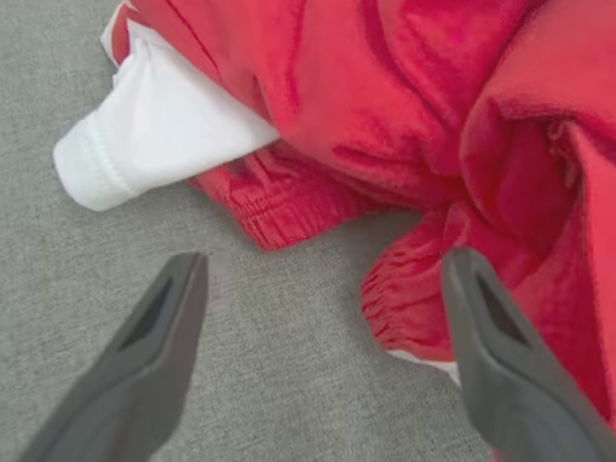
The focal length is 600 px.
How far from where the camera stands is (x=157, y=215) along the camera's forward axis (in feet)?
0.591

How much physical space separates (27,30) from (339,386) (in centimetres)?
17.4

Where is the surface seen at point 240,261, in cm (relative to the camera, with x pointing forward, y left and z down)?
(17.3, 2.0, 0.9)

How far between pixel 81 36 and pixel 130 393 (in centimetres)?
17.4

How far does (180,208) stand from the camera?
0.182m

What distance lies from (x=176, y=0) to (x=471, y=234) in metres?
0.095

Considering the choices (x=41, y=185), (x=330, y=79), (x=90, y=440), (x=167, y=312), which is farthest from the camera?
(x=41, y=185)

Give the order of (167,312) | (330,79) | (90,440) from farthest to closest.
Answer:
1. (330,79)
2. (167,312)
3. (90,440)

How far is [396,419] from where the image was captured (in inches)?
5.91

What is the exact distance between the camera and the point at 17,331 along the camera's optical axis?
0.533 ft

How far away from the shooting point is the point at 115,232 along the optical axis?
17.7 centimetres

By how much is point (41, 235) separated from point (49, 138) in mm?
37

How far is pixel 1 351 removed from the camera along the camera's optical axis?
16.0cm

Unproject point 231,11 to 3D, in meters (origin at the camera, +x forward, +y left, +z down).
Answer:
(0.149, 0.019, -0.054)

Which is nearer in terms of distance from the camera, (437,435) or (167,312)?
(167,312)

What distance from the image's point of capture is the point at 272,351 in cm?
15.8

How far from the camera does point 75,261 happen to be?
172 mm

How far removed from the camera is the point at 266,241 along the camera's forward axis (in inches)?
6.66

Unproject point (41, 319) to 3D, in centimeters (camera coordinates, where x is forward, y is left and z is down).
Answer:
(16.3, 7.2, 2.4)

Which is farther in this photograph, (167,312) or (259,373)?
(259,373)

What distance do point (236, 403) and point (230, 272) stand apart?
0.125 ft

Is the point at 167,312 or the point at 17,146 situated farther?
the point at 17,146

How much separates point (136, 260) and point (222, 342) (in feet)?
0.118
